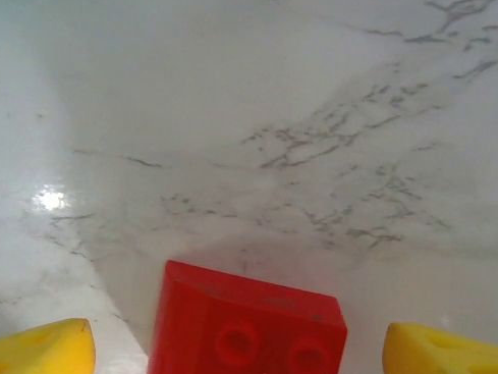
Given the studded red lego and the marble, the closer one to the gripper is the studded red lego.
